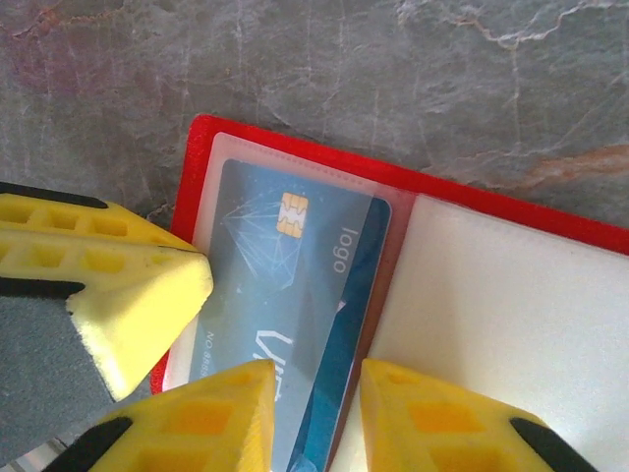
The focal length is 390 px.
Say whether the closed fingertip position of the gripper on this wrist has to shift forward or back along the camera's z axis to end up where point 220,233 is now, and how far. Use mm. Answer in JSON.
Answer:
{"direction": "forward", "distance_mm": 24}

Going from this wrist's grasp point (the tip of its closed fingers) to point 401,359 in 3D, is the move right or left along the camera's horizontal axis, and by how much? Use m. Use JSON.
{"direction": "right", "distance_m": 0.019}

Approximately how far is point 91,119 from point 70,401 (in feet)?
0.35

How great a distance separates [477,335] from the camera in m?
0.08

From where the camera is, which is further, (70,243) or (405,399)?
(70,243)

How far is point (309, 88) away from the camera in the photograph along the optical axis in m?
0.11

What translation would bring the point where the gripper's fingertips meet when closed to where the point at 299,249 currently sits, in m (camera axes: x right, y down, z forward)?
(-0.006, -0.031, 0.011)

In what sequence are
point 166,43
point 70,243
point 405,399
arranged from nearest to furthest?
point 405,399 → point 70,243 → point 166,43

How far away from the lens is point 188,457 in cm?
5.8

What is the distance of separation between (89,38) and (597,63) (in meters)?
0.17

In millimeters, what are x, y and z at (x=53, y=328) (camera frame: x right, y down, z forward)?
(-57, 21, 82)

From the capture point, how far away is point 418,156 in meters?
0.10

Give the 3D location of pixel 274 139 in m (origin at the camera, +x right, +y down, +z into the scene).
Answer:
(-0.013, -0.027, 0.110)

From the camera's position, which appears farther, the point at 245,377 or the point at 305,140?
the point at 305,140

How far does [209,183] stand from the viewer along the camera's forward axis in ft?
0.39

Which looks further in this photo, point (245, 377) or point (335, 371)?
point (335, 371)

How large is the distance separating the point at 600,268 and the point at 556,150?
0.03 meters

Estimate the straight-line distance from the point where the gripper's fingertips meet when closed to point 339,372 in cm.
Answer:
0.9

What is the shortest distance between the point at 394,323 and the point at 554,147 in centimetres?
5.2

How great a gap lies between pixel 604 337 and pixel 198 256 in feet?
0.32

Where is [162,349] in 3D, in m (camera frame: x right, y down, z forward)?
(-0.043, 0.032, 0.104)

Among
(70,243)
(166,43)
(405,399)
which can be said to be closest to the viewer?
(405,399)

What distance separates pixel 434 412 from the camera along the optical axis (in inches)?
2.79

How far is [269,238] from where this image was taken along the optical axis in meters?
0.11

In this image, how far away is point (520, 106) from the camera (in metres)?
0.08

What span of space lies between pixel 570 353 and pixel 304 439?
0.230ft

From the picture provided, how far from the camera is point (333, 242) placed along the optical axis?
10.0 centimetres
